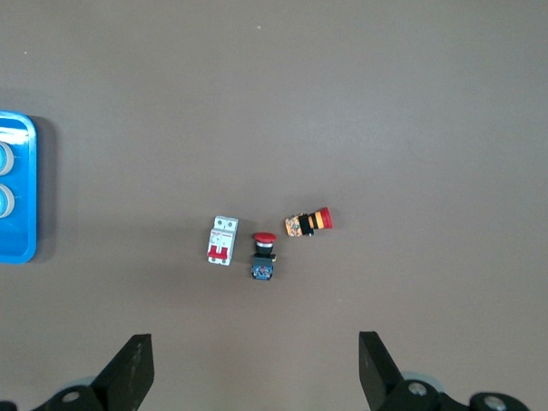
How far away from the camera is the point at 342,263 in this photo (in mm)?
623

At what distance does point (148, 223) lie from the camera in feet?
2.071

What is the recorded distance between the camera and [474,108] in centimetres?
58.6

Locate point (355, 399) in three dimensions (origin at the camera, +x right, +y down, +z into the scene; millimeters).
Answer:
(153, 366, 650)

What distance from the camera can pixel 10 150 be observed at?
622mm

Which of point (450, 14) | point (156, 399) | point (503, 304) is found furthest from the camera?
point (156, 399)

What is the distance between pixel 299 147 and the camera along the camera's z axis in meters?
0.606

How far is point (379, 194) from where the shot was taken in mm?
608

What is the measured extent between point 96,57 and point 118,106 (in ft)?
0.292

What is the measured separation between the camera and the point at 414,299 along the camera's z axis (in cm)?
62.5

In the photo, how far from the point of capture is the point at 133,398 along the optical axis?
0.426 ft

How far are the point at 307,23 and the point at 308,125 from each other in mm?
168

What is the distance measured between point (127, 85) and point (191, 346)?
0.482 m

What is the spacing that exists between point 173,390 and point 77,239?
338 millimetres

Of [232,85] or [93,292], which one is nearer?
[232,85]

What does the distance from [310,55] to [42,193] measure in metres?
0.534

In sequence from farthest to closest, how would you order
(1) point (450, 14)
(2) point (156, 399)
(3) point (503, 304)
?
(2) point (156, 399) > (3) point (503, 304) > (1) point (450, 14)

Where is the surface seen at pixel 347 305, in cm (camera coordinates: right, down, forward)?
(13.4, 18.1, 63.1)

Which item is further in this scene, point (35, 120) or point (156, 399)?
point (156, 399)

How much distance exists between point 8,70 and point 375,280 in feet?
2.429

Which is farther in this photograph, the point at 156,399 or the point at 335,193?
the point at 156,399

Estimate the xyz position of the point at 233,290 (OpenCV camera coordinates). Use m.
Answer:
(-0.073, 0.155, 0.637)

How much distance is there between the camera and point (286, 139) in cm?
60.5
